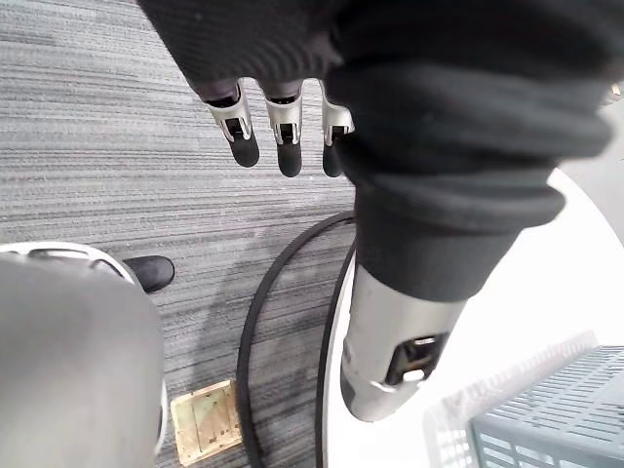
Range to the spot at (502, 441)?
27.8 centimeters
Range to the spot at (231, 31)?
6.4 centimeters
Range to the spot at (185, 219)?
58.5 centimeters
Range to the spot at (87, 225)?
51.8 centimeters
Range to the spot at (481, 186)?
5.2 centimeters
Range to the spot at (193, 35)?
6.8 centimeters
